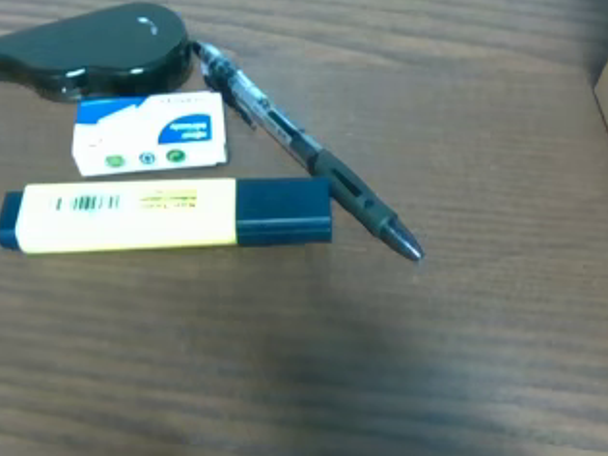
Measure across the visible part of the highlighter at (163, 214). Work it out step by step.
Real size ≈ 2.4 cm
Opposite edges: (162, 181), (164, 247)
Apparent size = √((164 − 162)² + (247 − 181)²) = 66 px
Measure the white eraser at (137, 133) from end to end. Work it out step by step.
Real size ≈ 5.5 cm
Opposite edges: (74, 138), (223, 128)
Apparent size = √((223 − 74)² + (138 − 128)²) = 149 px
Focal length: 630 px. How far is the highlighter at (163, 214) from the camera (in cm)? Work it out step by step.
Distance from the camera = focal length × real size / apparent size = 630 × 2.4 / 66 = 22.9 cm
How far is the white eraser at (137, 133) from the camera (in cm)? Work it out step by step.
Distance from the camera = focal length × real size / apparent size = 630 × 5.5 / 149 = 23.3 cm
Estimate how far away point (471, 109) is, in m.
0.267
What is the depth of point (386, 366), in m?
0.205
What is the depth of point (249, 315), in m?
0.213
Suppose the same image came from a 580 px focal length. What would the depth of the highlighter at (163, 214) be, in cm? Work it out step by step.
Distance from the camera = focal length × real size / apparent size = 580 × 2.4 / 66 = 21.1 cm
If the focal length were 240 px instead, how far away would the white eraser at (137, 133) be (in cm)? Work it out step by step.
Distance from the camera = focal length × real size / apparent size = 240 × 5.5 / 149 = 8.9 cm
